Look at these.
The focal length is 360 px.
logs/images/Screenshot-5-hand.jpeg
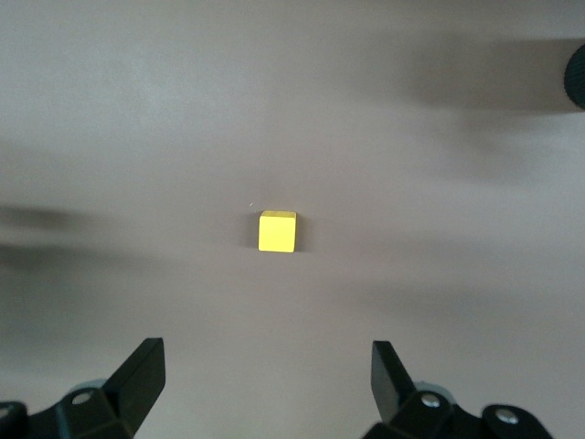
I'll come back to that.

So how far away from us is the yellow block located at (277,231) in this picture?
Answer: 487 mm
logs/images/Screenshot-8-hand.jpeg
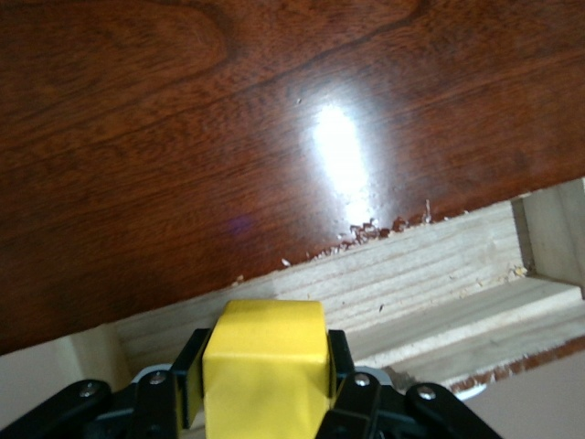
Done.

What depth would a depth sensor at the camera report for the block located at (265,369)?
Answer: 130 mm
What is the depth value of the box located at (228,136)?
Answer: 149 mm
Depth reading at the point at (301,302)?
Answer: 171 mm
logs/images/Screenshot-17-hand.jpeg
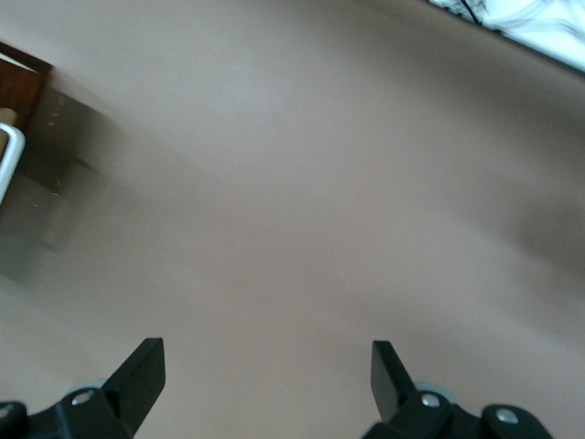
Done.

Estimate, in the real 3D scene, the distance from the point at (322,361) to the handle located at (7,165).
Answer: 563 mm
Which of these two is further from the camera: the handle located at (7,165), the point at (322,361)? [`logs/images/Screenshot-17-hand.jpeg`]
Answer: the point at (322,361)
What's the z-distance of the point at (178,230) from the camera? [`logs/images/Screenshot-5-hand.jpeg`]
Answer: 544 mm
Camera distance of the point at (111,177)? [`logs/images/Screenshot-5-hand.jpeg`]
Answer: 531 mm
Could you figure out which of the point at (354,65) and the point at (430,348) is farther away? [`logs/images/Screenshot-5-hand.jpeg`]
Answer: the point at (430,348)
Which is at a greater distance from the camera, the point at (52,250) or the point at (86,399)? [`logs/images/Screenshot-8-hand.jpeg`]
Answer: the point at (52,250)
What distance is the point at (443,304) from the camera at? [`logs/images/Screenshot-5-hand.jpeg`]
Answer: 552 mm
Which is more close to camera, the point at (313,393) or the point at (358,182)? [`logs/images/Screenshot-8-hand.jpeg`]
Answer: the point at (313,393)
